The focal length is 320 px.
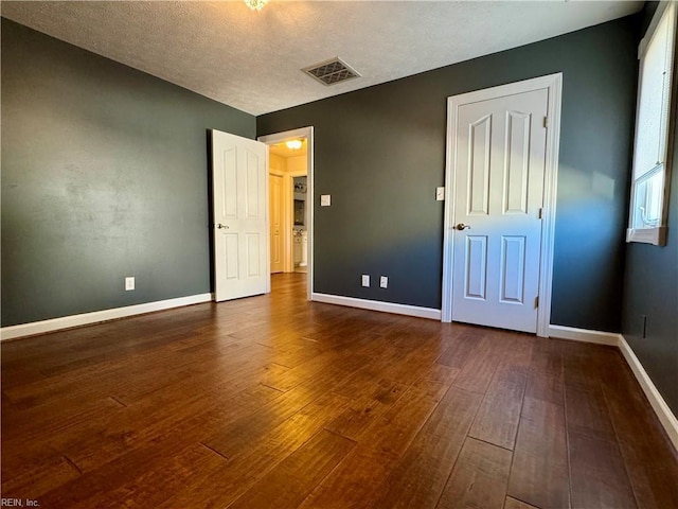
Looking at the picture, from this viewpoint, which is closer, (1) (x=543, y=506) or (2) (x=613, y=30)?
(1) (x=543, y=506)

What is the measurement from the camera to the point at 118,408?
148cm

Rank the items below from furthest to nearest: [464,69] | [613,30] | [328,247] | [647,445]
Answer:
[328,247], [464,69], [613,30], [647,445]

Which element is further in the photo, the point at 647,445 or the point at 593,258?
the point at 593,258

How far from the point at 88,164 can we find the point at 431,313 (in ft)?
11.1

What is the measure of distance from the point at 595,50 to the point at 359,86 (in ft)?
6.41

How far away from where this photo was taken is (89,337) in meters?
2.46

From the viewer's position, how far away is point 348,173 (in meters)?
3.54

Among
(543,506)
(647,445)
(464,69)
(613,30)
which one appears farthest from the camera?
(464,69)

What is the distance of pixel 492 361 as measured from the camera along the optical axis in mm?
2057

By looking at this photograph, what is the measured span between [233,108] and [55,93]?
1.78 metres

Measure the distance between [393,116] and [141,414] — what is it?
3.10 meters

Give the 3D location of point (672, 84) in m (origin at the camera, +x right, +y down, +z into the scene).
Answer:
(1.60, -0.82, 1.52)

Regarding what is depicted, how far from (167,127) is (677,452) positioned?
427 centimetres

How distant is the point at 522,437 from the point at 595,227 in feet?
5.95

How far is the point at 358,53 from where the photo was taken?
266 centimetres

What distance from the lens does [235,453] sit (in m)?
1.18

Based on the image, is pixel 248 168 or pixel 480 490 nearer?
pixel 480 490

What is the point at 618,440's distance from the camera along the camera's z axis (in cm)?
127

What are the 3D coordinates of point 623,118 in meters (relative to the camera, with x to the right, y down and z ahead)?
(2.01, -0.96, 2.24)

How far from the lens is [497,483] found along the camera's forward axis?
1043 millimetres

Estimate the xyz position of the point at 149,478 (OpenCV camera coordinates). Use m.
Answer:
(-0.63, 0.75, 1.06)

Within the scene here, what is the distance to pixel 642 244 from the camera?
1868 mm
